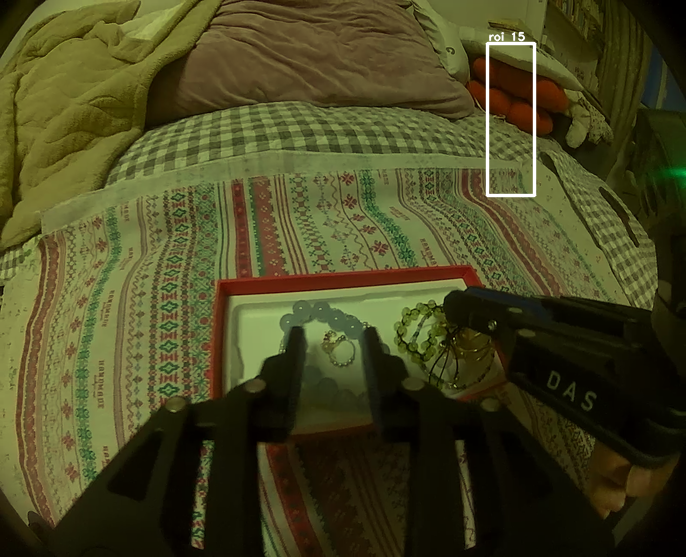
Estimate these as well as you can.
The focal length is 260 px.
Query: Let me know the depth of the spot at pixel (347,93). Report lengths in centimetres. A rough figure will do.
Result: ~46 cm
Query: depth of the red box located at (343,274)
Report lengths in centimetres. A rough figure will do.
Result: ~16 cm
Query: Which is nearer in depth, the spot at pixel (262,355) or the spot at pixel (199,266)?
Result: the spot at pixel (262,355)
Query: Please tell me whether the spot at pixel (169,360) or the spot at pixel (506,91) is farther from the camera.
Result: the spot at pixel (506,91)
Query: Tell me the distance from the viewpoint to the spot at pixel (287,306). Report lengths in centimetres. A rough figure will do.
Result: ~16 cm
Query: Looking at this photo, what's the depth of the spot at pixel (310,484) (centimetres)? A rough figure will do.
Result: ~12 cm
